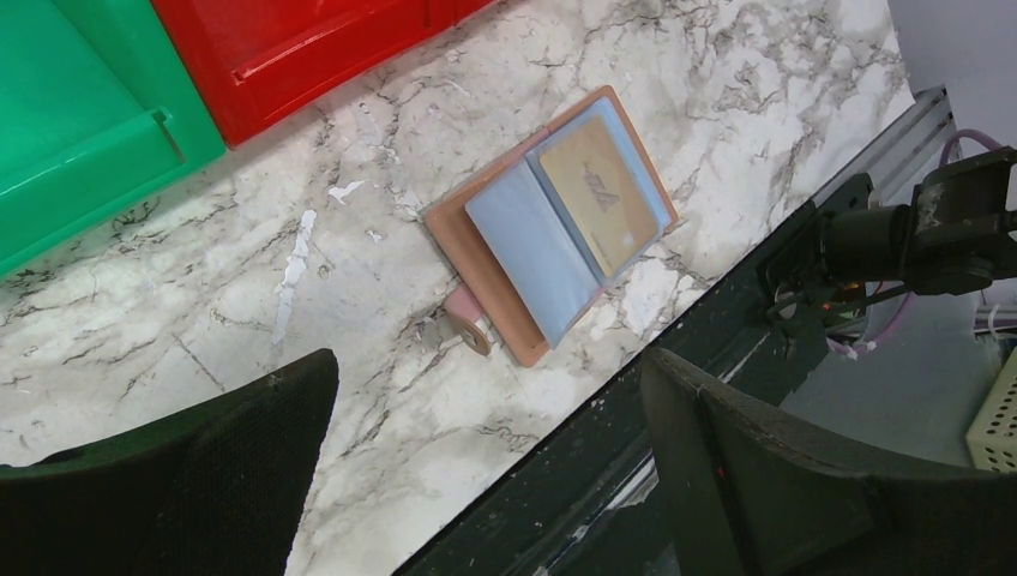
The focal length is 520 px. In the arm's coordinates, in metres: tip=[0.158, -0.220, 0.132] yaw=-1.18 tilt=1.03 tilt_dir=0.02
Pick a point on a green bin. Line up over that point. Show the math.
Green bin: at (72, 149)
Spot straight below the gripper: (366, 343)
Error right in the picture: about -0.107 m
Error up in the picture: about 0.066 m
Picture right, in the arm's axes = (cos(yaw), sin(yaw)) = (cos(-1.18), sin(-1.18)) = (0.381, -0.925)
Picture up, in the arm's axes = (-sin(yaw), cos(yaw)) = (0.925, 0.381)
Move = error right * picture right + error up * picture up = -0.107 * (0.381, -0.925) + 0.066 * (0.925, 0.381) = (0.020, 0.124) m
Target = tip + move = (0.158, -0.220) + (0.020, 0.124) = (0.178, -0.096) m
Length of the move = sqrt(0.020^2 + 0.124^2) = 0.126 m
Lined up before the move (within 0.02 m)? 0.126 >= 0.02, so no
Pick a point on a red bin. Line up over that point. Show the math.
Red bin: at (270, 51)
Spot straight below the gripper: (366, 343)
Error right in the picture: about -0.050 m
Error up in the picture: about 0.112 m
Picture right, in the arm's axes = (cos(yaw), sin(yaw)) = (cos(-1.18), sin(-1.18)) = (0.381, -0.925)
Picture up, in the arm's axes = (-sin(yaw), cos(yaw)) = (0.925, 0.381)
Move = error right * picture right + error up * picture up = -0.050 * (0.381, -0.925) + 0.112 * (0.925, 0.381) = (0.085, 0.089) m
Target = tip + move = (0.158, -0.220) + (0.085, 0.089) = (0.243, -0.131) m
Length of the move = sqrt(0.085^2 + 0.089^2) = 0.123 m
Lined up before the move (within 0.02 m)? 0.123 >= 0.02, so no
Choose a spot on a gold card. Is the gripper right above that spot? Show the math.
Gold card: at (584, 165)
Spot straight below the gripper: (366, 343)
Error right in the picture: about 0.126 m
Error up in the picture: about 0.105 m
Picture right, in the arm's axes = (cos(yaw), sin(yaw)) = (cos(-1.18), sin(-1.18)) = (0.381, -0.925)
Picture up, in the arm's axes = (-sin(yaw), cos(yaw)) = (0.925, 0.381)
Move = error right * picture right + error up * picture up = 0.126 * (0.381, -0.925) + 0.105 * (0.925, 0.381) = (0.145, -0.077) m
Target = tip + move = (0.158, -0.220) + (0.145, -0.077) = (0.303, -0.297) m
Length of the move = sqrt(0.145^2 + (-0.077)^2) = 0.164 m
Lined up (within 0.02 m)? 0.164 >= 0.02, so no
